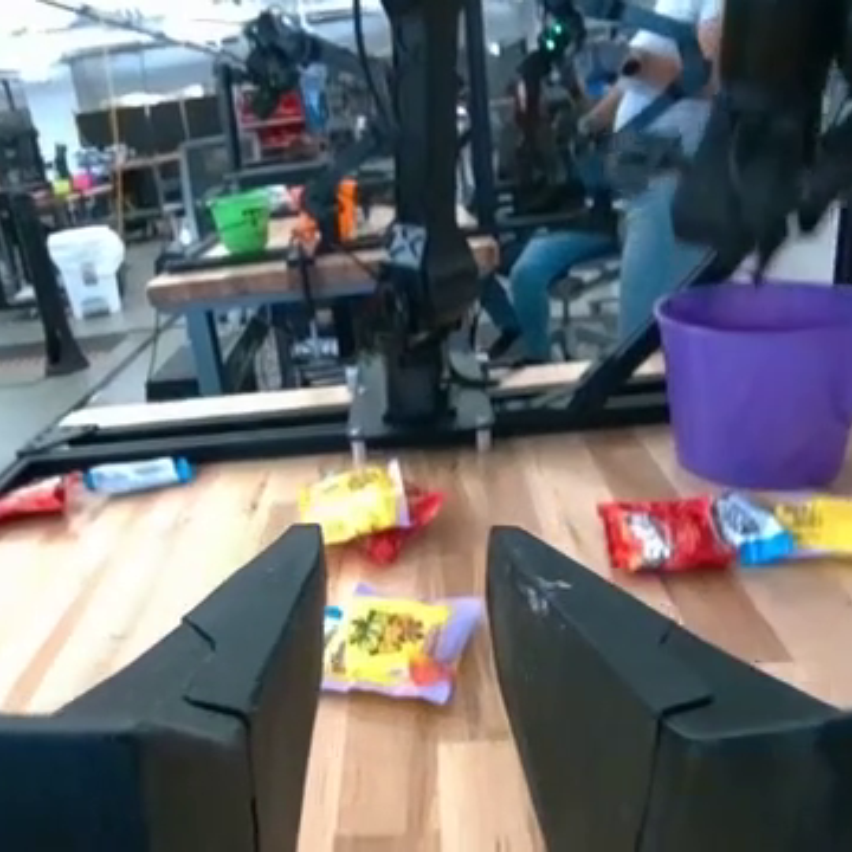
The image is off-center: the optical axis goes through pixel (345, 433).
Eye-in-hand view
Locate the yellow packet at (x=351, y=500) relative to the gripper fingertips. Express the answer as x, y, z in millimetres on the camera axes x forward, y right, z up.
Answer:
(438, -4, -29)
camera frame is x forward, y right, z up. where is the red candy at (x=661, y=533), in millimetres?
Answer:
(475, 198, -63)
